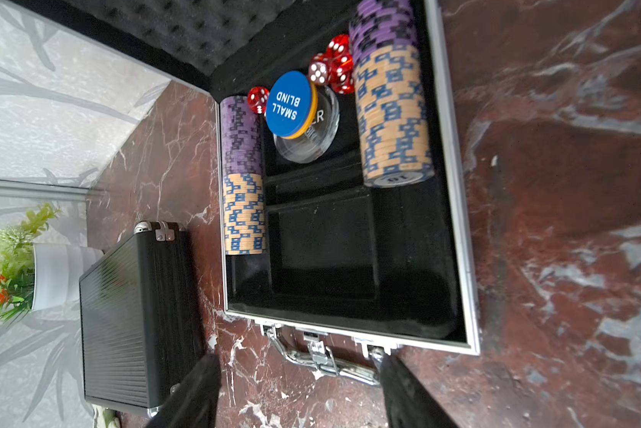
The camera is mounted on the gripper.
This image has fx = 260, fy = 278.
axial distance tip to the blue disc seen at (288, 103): 16.5 cm
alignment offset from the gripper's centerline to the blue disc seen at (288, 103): left by 0.9 cm and up by 7.1 cm
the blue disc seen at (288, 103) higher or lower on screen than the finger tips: higher
